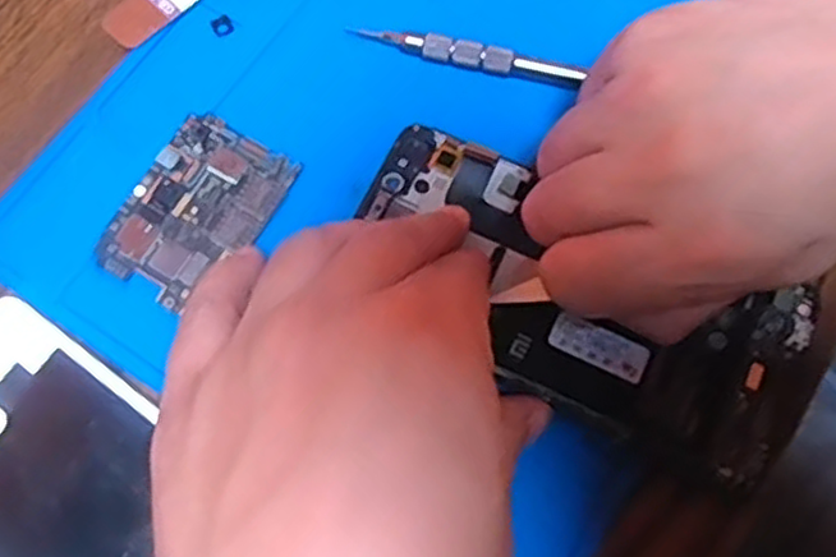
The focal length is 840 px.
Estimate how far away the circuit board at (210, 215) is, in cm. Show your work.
Opposite edges: (262, 145), (157, 303)
True span ≈ 6.6 cm
Span in the image = √((262 − 157)² + (303 − 145)²) = 190 px
Depth = focal length × true span / span in the image = 840 × 6.6 / 190 = 29.2 cm
